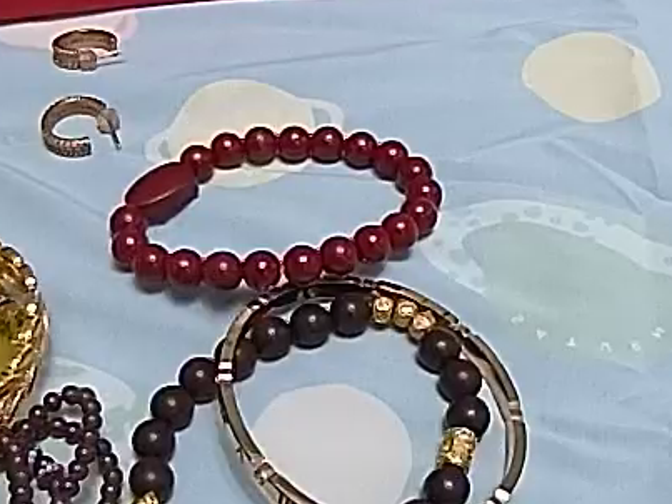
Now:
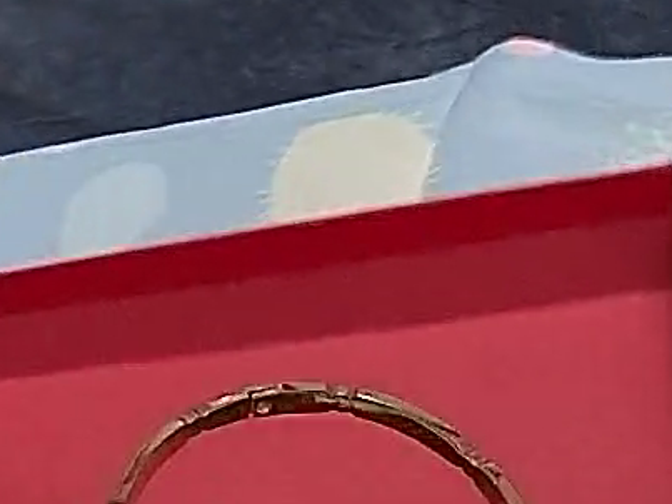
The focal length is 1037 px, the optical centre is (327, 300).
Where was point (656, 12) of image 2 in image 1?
out of view
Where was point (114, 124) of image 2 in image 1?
out of view
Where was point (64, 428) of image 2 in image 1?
out of view
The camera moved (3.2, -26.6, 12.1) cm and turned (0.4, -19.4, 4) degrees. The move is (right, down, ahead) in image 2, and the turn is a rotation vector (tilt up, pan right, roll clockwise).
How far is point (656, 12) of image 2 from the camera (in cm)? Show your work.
Match in image 1: out of view, so can't triangulate
Depth by eye ≈ 73.5 cm
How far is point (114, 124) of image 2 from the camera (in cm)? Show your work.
Match in image 1: out of view, so can't triangulate
Depth by eye ≈ 89.7 cm
